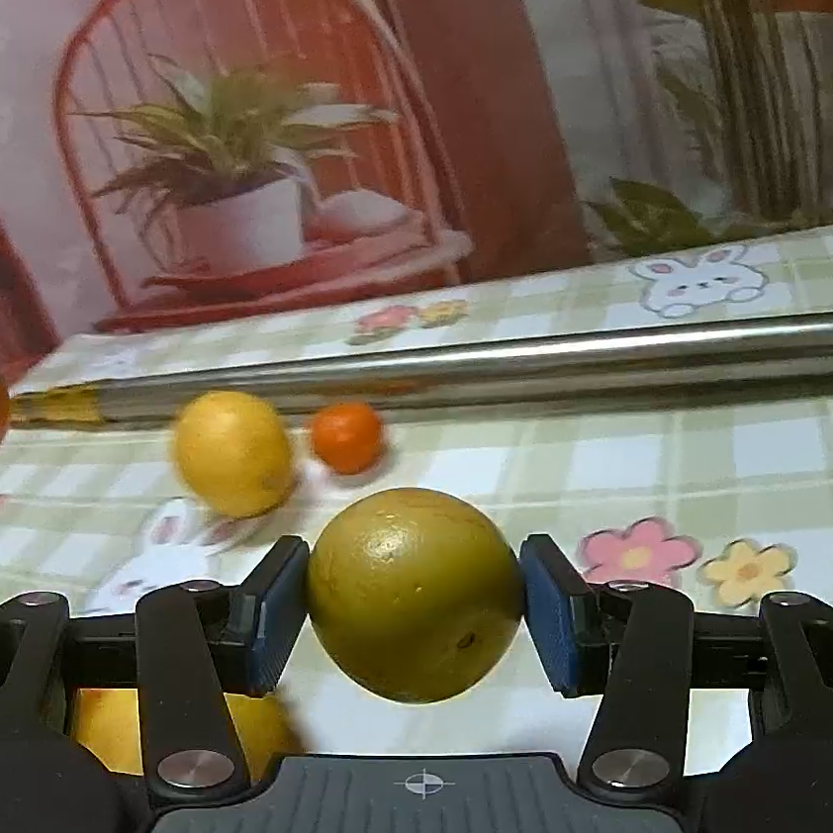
Length of the straight line joining the yellow fruit seen at [413, 583] and the metal rod seen at [808, 350]? Roughly is fine. 221 mm
For my lab report, what is the width of the yellow fruit seen at [413, 583]? Roughly is fine. 38 mm
